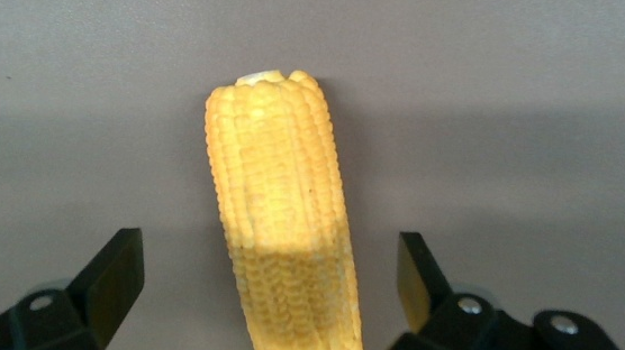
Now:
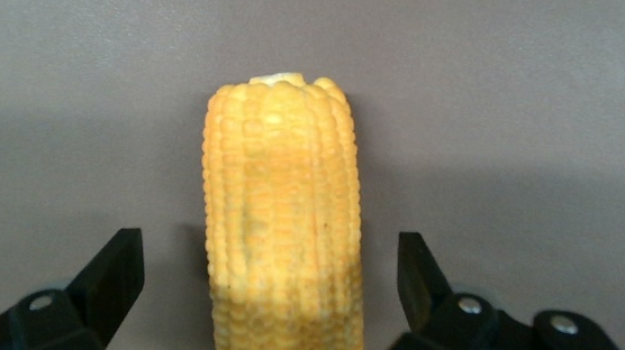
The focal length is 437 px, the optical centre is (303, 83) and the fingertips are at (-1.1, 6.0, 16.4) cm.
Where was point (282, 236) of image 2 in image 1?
[277, 203]
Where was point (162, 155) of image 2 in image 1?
[174, 149]
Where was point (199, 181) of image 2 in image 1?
[207, 167]
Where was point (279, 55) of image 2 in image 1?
[261, 53]
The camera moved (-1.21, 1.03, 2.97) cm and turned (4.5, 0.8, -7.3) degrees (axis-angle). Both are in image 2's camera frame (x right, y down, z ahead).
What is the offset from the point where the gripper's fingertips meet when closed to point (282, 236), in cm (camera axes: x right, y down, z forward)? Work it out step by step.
Same point in image 1: (277, 203)
Lens distortion: small
Corrected for the turn = (277, 203) rotated by (-4.5, -0.8, 7.3) degrees = (253, 236)
Parallax in x = 253 - 282 = -29 px
Pixels from centre = 253 - 303 = -50 px
Depth = (focal length * move right - pixels from centre * move ahead) / parallax = (437 * (-1.21) - (-50) * 2.97) / (-29) = (-528.77 - (-148.5)) / (-29) = -380.27 / (-29) = 13.1 cm
Right of the camera = (x - centre x) * depth / focal length = (282 - 303) * 13.1 / 437 = -0.6 cm
Down from the camera = (y - centre y) * depth / focal length = (236 - 83) * 13.1 / 437 = 4.6 cm
Offset = (right, down, depth) - fingertips = (-0.6, 4.6, 13.1) - (-1.1, 6.0, 16.4) = (0.5, -1.4, -3.3) cm
Is that point where the fingertips would close? maybe
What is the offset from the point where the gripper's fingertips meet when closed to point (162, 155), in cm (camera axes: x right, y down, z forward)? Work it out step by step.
Same point in image 1: (174, 149)
Lens distortion: small
Corrected for the turn = (174, 149) rotated by (-4.5, -0.8, 7.3) degrees = (156, 167)
Parallax in y = 167 - 155 = 12 px
Pixels from centre = 167 - 83 = 84 px
Depth = (focal length * move down - pixels from centre * move ahead) / parallax = (437 * 1.03 - 84 * 2.97) / 12 = (450.11 - 249.48) / 12 = 200.63 / 12 = 16.7 cm
Right of the camera = (x - centre x) * depth / focal length = (162 - 303) * 16.7 / 437 = -5.4 cm
Down from the camera = (y - centre y) * depth / focal length = (155 - 83) * 16.7 / 437 = 2.8 cm
Offset = (right, down, depth) - fingertips = (-5.4, 2.8, 16.7) - (-1.1, 6.0, 16.4) = (-4.3, -3.2, 0.3) cm
Is that point where the fingertips would close? no
